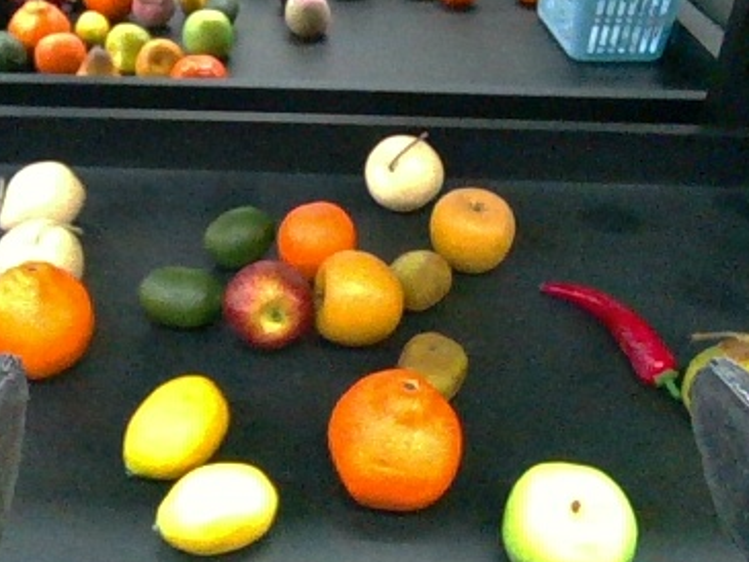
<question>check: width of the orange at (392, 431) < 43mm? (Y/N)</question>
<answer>N</answer>
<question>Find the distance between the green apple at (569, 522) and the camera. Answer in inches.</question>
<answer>Looks like 20.4in.</answer>
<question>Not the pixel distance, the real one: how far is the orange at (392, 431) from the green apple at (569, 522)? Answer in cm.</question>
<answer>They're about 12.4cm apart.</answer>
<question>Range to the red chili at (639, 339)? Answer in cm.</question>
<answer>Around 72.1cm.</answer>
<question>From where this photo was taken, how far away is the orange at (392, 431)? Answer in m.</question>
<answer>Roughly 0.560m.</answer>
